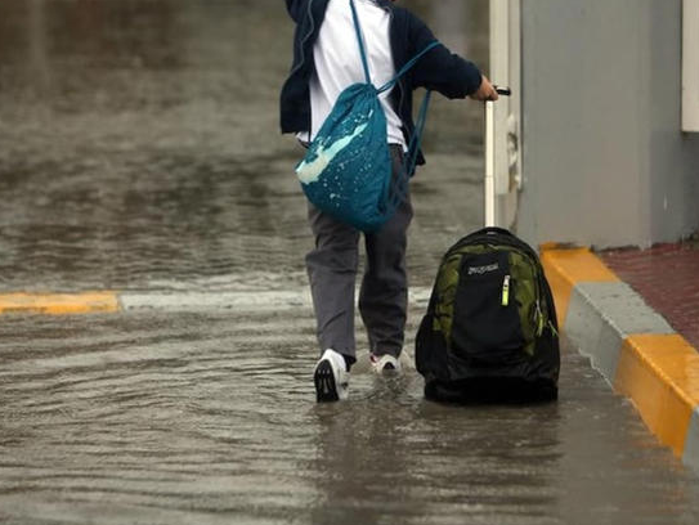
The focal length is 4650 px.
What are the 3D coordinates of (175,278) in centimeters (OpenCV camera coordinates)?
(-66, 6, 1763)

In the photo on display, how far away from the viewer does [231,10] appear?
43.3 metres

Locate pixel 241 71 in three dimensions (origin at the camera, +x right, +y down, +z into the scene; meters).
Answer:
(-0.76, -1.35, 32.75)

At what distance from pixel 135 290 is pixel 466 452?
517cm

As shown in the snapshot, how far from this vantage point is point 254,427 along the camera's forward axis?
12.8 metres

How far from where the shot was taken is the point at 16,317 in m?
16.2

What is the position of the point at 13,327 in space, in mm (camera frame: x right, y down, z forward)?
(-1149, 222, 15891)

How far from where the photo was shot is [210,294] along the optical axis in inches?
666

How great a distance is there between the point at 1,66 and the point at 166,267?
606 inches

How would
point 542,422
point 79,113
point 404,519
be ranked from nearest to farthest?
1. point 404,519
2. point 542,422
3. point 79,113

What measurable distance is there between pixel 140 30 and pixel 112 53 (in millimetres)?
3953

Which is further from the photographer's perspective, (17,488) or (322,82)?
(322,82)

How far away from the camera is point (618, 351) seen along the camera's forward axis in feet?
45.6

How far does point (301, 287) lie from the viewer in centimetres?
1714

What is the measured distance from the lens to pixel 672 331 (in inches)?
548

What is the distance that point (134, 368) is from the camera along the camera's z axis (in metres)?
14.4

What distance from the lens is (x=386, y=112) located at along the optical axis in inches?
538

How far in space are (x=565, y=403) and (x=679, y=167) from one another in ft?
12.4

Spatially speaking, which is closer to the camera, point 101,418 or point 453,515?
point 453,515

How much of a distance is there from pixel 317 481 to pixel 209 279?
5.99 meters

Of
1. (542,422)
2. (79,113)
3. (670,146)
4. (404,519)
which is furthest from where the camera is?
(79,113)

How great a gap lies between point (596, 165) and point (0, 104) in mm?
12641
